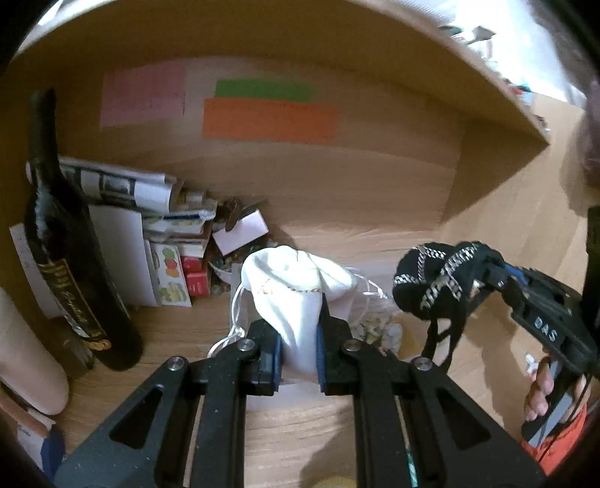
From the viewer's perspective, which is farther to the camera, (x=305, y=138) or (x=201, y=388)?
(x=305, y=138)

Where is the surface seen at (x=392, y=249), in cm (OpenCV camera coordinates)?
(21.4, 1.4, 49.5)

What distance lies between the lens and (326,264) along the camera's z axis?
0.125 meters

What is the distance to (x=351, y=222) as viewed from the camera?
432 mm

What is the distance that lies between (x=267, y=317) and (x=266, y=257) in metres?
0.035

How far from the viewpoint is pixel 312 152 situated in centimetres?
34.3

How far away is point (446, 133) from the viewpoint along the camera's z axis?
370 millimetres

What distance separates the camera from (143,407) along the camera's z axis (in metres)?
0.045

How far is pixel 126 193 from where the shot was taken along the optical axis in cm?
18.1

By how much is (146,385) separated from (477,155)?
579 millimetres

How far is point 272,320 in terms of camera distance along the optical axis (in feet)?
0.316

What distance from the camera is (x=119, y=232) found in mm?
195

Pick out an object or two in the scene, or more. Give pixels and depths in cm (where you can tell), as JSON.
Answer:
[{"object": "stacked papers", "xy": [128, 188], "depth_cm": 17.9}, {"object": "white drawstring pouch", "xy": [296, 297], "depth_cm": 9.6}, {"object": "dark wine bottle", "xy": [71, 263]}]

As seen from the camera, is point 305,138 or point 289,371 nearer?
point 289,371

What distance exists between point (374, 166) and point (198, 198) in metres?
0.296

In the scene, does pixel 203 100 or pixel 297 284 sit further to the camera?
pixel 203 100

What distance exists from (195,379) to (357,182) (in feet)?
1.275

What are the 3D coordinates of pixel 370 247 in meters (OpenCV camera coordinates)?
(0.154, 0.010, 0.477)
